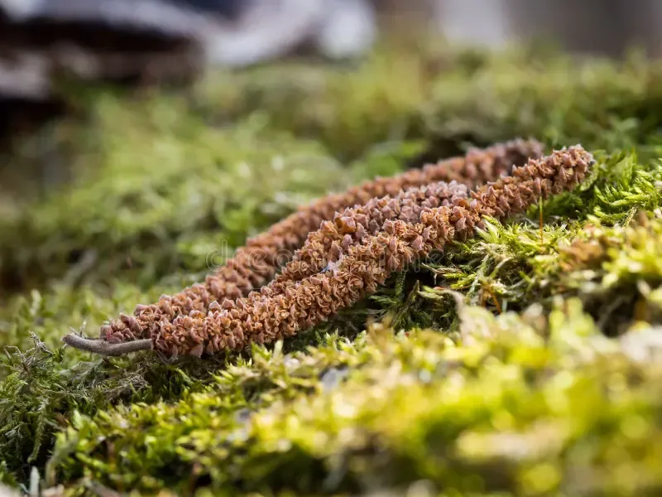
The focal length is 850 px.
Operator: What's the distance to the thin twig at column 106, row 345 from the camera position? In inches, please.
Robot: 3.8in
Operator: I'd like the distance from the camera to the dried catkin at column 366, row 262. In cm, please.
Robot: 9.8cm
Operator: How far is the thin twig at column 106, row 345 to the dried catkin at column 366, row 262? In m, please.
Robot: 0.031m
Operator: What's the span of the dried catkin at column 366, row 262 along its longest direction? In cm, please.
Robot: 5.4cm
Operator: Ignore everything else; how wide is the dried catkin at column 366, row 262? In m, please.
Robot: 0.005m
